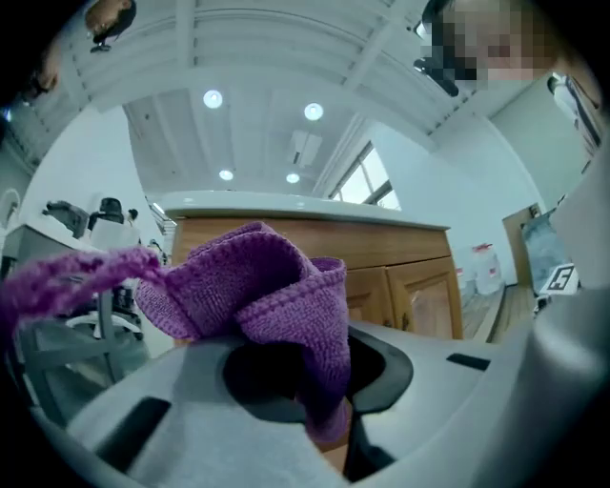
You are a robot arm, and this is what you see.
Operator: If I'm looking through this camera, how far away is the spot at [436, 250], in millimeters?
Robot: 273
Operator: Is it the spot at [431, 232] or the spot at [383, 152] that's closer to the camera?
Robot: spot at [431, 232]
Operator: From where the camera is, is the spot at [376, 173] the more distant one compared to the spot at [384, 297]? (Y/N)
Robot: Y
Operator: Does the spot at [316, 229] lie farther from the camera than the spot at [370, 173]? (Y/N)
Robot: N
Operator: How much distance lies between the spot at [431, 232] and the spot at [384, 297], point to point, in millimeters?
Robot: 233
